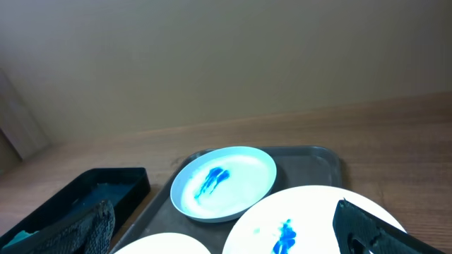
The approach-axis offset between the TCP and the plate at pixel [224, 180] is 26.0 centimeters.
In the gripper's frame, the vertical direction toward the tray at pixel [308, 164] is down.
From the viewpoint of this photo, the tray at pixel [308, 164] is 39.2 centimeters away.
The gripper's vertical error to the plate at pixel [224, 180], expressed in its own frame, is 18.8 centimeters down.
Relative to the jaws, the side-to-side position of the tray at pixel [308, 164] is 14.3 centimeters to the right.
